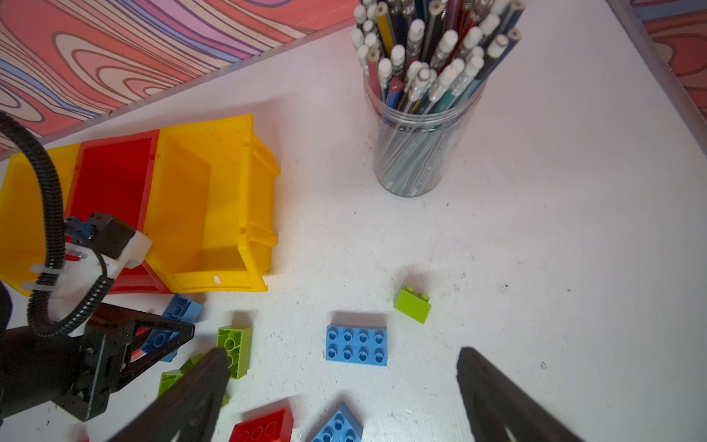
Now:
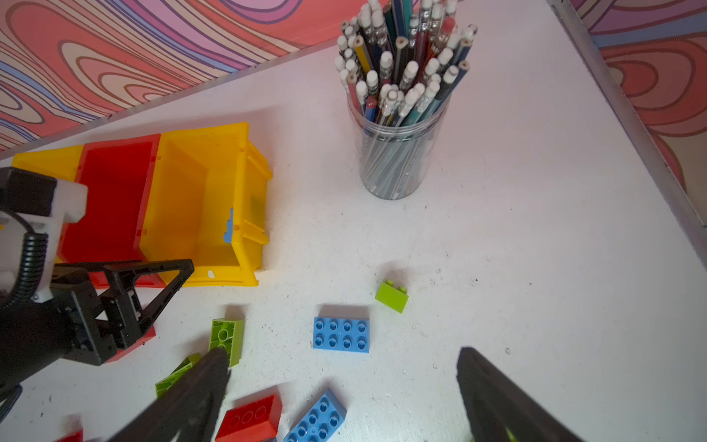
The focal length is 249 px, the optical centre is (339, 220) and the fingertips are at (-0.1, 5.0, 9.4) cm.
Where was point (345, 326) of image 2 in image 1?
[361, 337]
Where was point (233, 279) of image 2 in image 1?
[240, 285]
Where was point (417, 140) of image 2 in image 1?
[445, 131]
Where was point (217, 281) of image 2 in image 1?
[224, 287]
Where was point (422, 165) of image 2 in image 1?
[445, 159]
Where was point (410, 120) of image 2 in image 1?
[442, 106]
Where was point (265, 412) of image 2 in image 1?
[275, 428]
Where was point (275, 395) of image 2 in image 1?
[286, 410]
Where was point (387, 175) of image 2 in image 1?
[407, 169]
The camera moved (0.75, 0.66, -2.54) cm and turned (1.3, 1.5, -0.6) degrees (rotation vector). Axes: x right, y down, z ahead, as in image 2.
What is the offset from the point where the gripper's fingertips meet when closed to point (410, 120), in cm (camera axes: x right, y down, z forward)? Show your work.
In image 1: (442, 106)
Lens distortion: small
With the camera's turn undone = (442, 106) rotated by (-1.3, -1.5, 0.6) degrees = (435, 115)
Parallax in x = 435 - 410 = 25 px
Pixels from centre = 435 - 339 = 96 px
Depth = (focal length · move right - pixels from centre · move ahead) / parallax = (249 · 0.75 - 96 · (-2.54)) / 25 = (186.75 - (-243.84)) / 25 = 430.59 / 25 = 17.2 cm
Right of the camera ≈ 5.0 cm
Down from the camera ≈ -6.4 cm
From the fingertips = (right, down, depth) - fingertips = (5.0, -6.4, 17.2) - (-0.1, 5.0, 9.4) = (5.1, -11.4, 7.8) cm
Would the fingertips close on that exact spot? no
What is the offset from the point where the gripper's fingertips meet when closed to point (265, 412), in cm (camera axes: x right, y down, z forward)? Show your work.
In image 1: (275, 428)
Lens distortion: small
With the camera's turn undone = (275, 428) rotated by (-1.3, -1.5, 0.6) degrees = (264, 439)
Parallax in y = 439 - 412 = 27 px
Pixels from centre = 439 - 220 = 219 px
Depth = (focal length · move down - pixels from centre · move ahead) / parallax = (249 · 0.66 - 219 · (-2.54)) / 27 = (164.34 - (-556.26)) / 27 = 720.6 / 27 = 26.7 cm
Right of the camera ≈ -7.9 cm
Down from the camera ≈ 19.4 cm
From the fingertips = (right, down, depth) - fingertips = (-7.9, 19.4, 26.7) - (-0.1, 5.0, 9.4) = (-7.8, 14.4, 17.3) cm
Would the fingertips close on that exact spot? no
